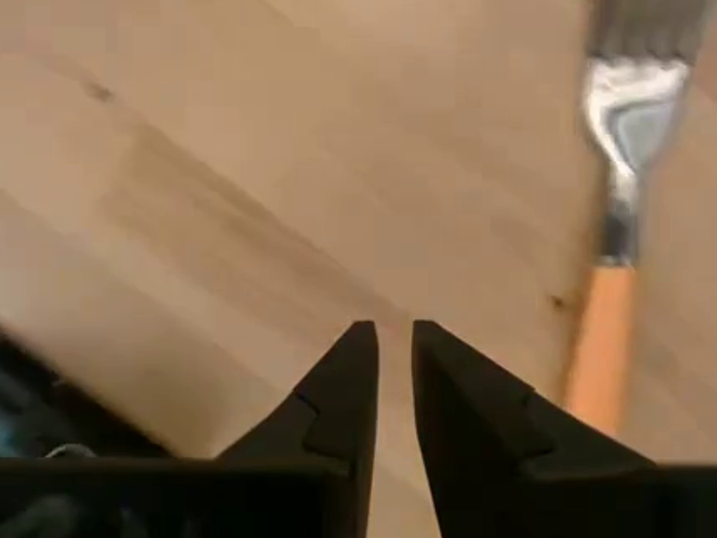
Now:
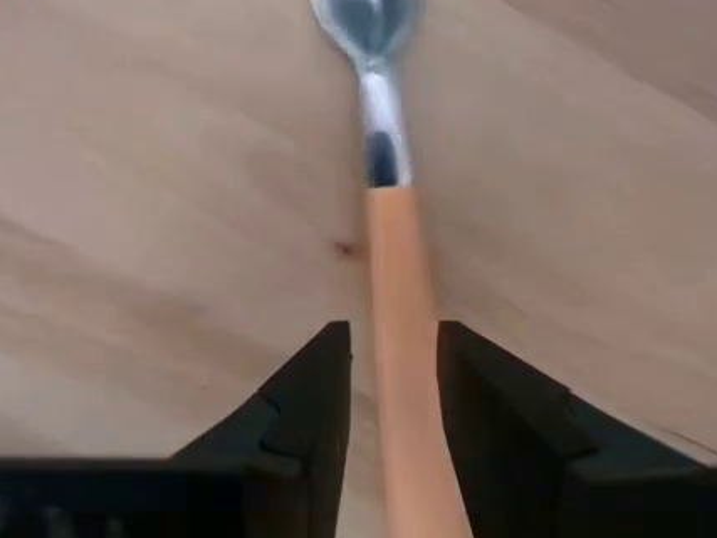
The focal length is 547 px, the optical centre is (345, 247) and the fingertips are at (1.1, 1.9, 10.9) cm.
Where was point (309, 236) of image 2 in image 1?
[532, 289]
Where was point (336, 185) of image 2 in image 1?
[566, 253]
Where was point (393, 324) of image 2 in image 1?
[592, 374]
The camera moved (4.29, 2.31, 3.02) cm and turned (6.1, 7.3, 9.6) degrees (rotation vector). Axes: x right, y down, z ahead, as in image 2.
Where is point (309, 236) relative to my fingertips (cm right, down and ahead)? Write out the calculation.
Same point in image 1: (532, 289)
Lens distortion: small
Without the rotation = (532, 289) rotated by (-6.1, -7.3, -9.6) degrees = (468, 320)
Parallax in x = 468 − 309 = 159 px
Pixels from centre = 468 − 345 = 123 px
Depth = (focal length × move right − pixels from centre × move ahead) ÷ parallax = (547 × 4.29 − 123 × 3.02) ÷ 159 = (2346.63 − 371.46) ÷ 159 = 1975.17 ÷ 159 = 12.4 cm
Right of the camera = (x − centre x) × depth ÷ focal length = (309 − 345) × 12.4 ÷ 547 = -0.8 cm
Down from the camera = (y − centre y) × depth ÷ focal length = (236 − 247) × 12.4 ÷ 547 = -0.2 cm
From the fingertips = (right, down, depth) − fingertips = (-0.8, -0.2, 12.4) − (1.1, 1.9, 10.9) = (-1.9, -2.1, 1.5) cm
Would the fingertips close on that exact spot? no
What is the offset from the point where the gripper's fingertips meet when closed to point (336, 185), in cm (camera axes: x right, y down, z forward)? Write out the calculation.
Same point in image 1: (566, 253)
Lens distortion: small
Without the rotation = (566, 253) rotated by (-6.1, -7.3, -9.6) degrees = (492, 280)
Parallax in x = 492 − 336 = 156 px
Pixels from centre = 492 − 345 = 147 px
Depth = (focal length × move right − pixels from centre × move ahead) ÷ parallax = (547 × 4.29 − 147 × 3.02) ÷ 156 = (2346.63 − 443.94) ÷ 156 = 1902.69 ÷ 156 = 12.2 cm
Right of the camera = (x − centre x) × depth ÷ focal length = (336 − 345) × 12.2 ÷ 547 = -0.2 cm
Down from the camera = (y − centre y) × depth ÷ focal length = (185 − 247) × 12.2 ÷ 547 = -1.4 cm
From the fingertips = (right, down, depth) − fingertips = (-0.2, -1.4, 12.2) − (1.1, 1.9, 10.9) = (-1.3, -3.3, 1.3) cm
Would the fingertips close on that exact spot? no
